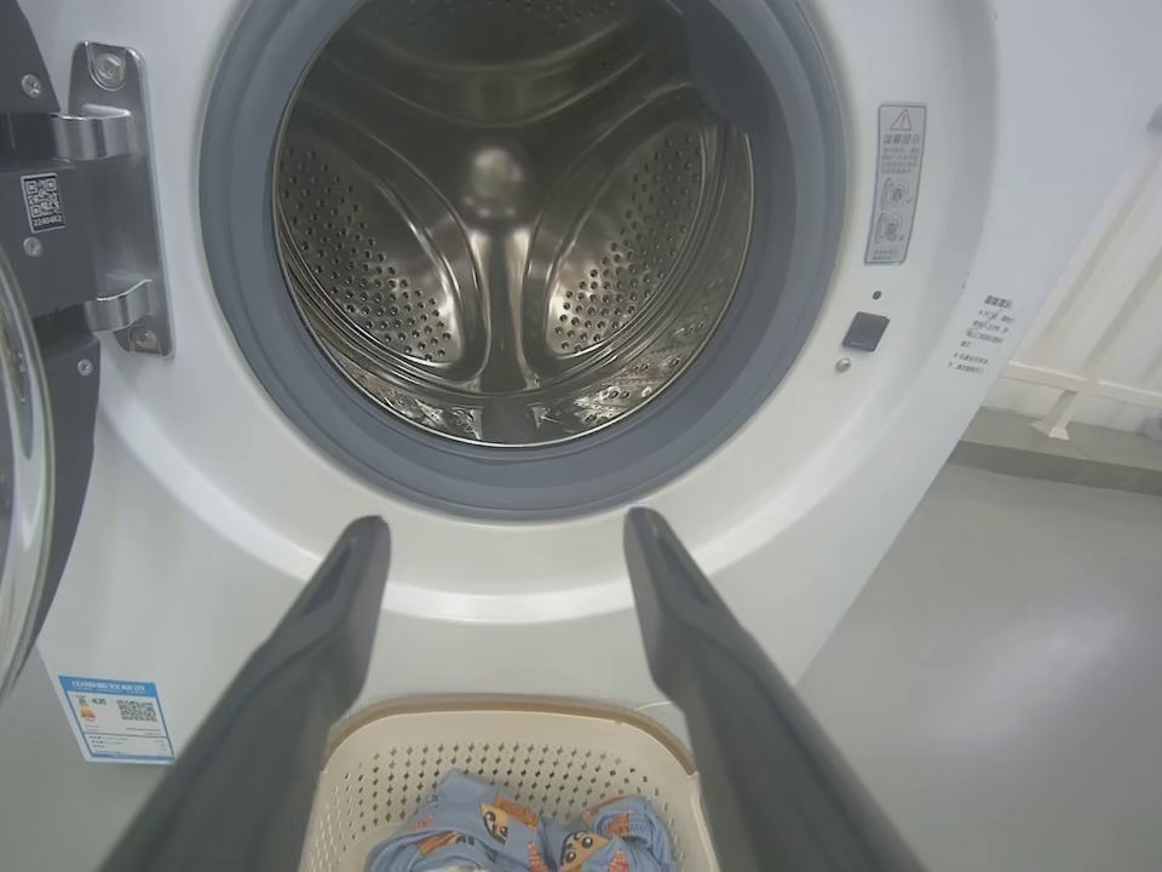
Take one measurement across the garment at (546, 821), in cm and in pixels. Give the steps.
True size ≈ 19.1 cm
Edge pixels: (412, 821), (661, 821)
Apparent size = 661 - 412 = 249 px
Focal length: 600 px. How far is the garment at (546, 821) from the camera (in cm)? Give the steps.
Distance = focal length * true size / apparent size = 600 * 19.1 / 249 = 46.0 cm
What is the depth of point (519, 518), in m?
0.41
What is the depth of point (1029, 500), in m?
1.34
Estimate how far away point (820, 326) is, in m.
0.35
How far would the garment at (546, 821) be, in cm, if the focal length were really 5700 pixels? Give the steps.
Distance = focal length * true size / apparent size = 5700 * 19.1 / 249 = 437.2 cm
